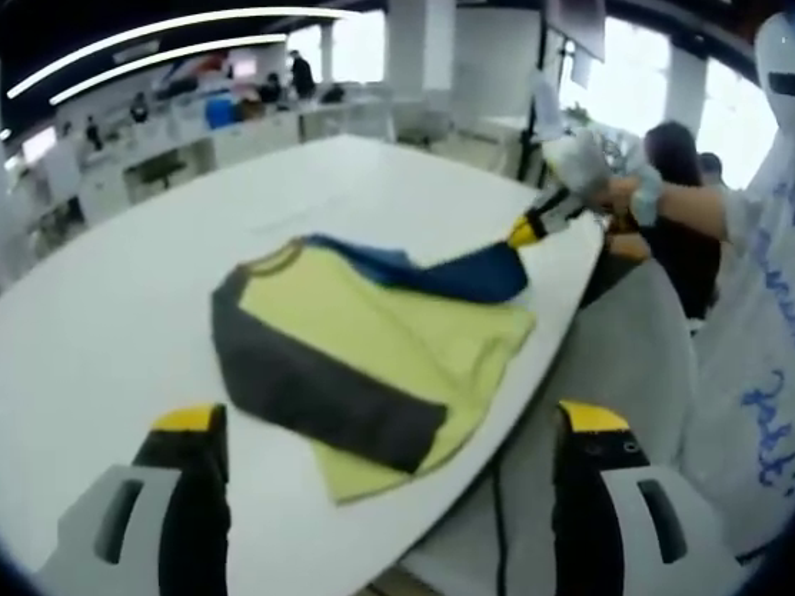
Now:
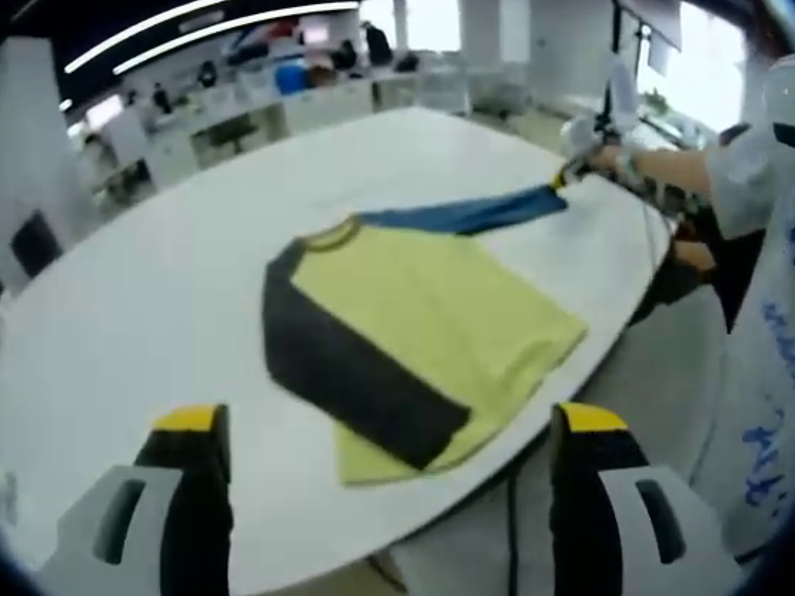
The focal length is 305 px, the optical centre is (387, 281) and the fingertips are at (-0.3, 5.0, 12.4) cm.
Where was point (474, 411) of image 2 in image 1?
[450, 407]
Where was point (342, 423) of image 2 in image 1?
[318, 441]
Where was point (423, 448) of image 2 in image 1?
[410, 450]
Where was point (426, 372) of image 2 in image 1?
[393, 377]
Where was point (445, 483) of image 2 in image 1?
[439, 483]
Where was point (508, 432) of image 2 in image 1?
[487, 424]
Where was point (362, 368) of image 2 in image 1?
[327, 382]
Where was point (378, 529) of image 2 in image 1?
[382, 543]
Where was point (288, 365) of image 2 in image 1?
[248, 387]
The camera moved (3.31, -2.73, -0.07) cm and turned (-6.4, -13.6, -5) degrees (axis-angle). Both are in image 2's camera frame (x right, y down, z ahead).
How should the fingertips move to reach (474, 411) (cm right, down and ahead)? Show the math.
Same point in image 1: (450, 407)
Lens distortion: too large to triangulate
Depth ≈ 30.0 cm
Right of the camera ≈ 9.4 cm
Down from the camera ≈ 14.1 cm
Offset = (right, down, depth) - fingertips = (9.4, 14.1, 30.0) - (-0.3, 5.0, 12.4) = (9.7, 9.1, 17.6) cm
Between the fingers? no
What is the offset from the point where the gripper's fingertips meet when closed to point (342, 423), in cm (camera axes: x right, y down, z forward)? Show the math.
Same point in image 1: (318, 441)
Lens distortion: too large to triangulate
Depth ≈ 30.0 cm
Right of the camera ≈ -4.9 cm
Down from the camera ≈ 15.3 cm
Offset = (right, down, depth) - fingertips = (-4.9, 15.3, 30.0) - (-0.3, 5.0, 12.4) = (-4.6, 10.3, 17.6) cm
Between the fingers? no
